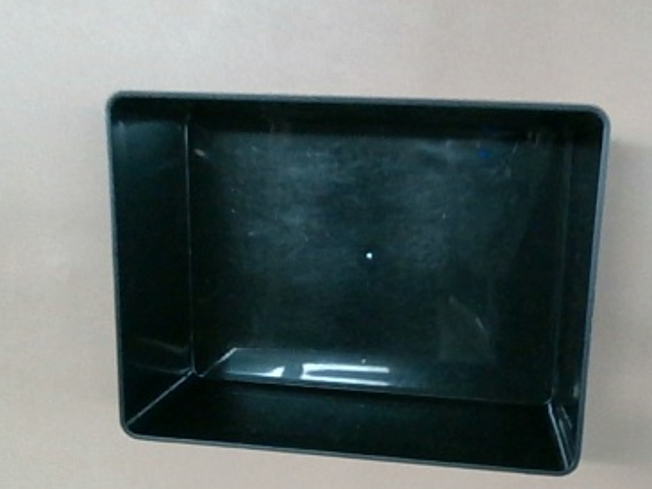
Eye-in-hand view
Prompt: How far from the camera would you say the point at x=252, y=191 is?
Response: 55.2cm

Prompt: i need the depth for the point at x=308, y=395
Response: 54.9cm

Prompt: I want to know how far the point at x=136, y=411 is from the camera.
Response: 50.7cm

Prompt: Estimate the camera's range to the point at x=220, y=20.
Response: 54.9cm

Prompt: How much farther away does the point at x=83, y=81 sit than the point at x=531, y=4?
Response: 9.2cm

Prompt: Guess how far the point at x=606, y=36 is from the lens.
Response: 48.1cm

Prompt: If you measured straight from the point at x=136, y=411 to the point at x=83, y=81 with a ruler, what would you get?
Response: 26.6cm

